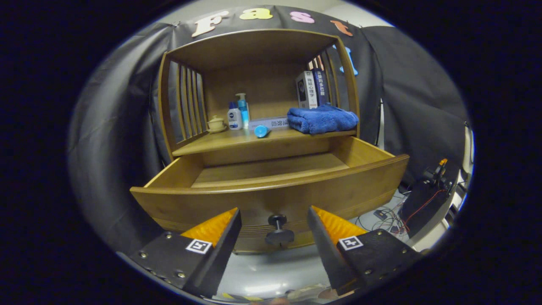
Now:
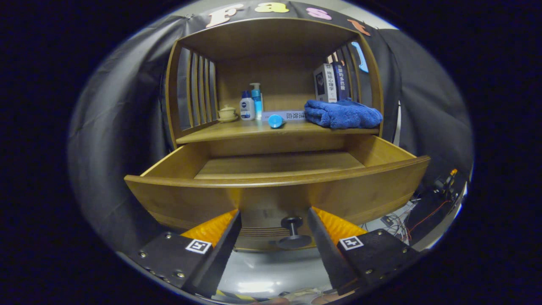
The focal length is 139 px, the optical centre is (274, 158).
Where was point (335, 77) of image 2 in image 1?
[314, 84]
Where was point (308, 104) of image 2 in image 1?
[290, 112]
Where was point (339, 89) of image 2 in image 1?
[319, 95]
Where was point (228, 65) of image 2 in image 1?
[214, 76]
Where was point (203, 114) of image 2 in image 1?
[194, 126]
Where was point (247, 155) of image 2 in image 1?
[238, 162]
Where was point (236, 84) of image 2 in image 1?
[222, 94]
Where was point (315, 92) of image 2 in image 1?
[298, 98]
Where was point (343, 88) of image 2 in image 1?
[322, 93]
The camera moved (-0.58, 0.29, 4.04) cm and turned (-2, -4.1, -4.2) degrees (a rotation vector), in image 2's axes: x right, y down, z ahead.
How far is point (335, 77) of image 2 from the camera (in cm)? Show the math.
Same point in image 1: (314, 84)
Lens distortion: too large to triangulate
Estimated depth ≈ 38.2 cm
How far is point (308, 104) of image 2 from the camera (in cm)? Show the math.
Same point in image 1: (290, 112)
Lens distortion: too large to triangulate
Estimated depth ≈ 37.8 cm
